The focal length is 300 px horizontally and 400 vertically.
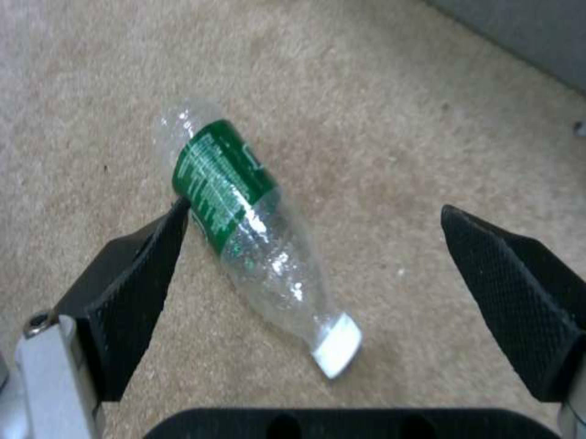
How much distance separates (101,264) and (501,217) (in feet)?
0.92

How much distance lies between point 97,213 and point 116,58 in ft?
0.40

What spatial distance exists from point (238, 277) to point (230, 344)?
0.162 feet

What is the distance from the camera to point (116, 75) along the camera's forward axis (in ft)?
0.93

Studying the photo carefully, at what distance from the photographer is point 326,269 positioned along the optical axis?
235mm

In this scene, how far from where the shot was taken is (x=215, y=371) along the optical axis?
0.22 metres

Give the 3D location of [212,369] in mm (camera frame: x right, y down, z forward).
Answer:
(-60, 83, 216)

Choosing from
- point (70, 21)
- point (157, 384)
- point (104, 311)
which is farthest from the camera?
point (70, 21)

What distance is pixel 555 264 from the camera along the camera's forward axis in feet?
0.27

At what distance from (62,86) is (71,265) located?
0.14 metres

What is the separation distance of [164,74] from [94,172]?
0.09 m

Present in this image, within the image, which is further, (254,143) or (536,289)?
(254,143)

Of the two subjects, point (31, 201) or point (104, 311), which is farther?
point (31, 201)

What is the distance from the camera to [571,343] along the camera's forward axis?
0.07 m

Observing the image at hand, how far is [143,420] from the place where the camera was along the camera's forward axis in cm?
20.8

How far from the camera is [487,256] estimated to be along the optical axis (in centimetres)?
9.5

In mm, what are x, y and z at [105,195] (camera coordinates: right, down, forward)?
(-160, -15, 252)

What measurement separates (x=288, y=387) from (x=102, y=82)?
0.27 m

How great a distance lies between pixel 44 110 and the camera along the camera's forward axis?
0.27 m

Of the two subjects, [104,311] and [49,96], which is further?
[49,96]

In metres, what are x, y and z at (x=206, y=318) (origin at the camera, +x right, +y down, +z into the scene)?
(-0.067, 0.057, 0.227)

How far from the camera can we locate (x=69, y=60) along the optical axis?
0.29 metres

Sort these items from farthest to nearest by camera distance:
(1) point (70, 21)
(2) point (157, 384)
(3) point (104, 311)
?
(1) point (70, 21) > (2) point (157, 384) > (3) point (104, 311)
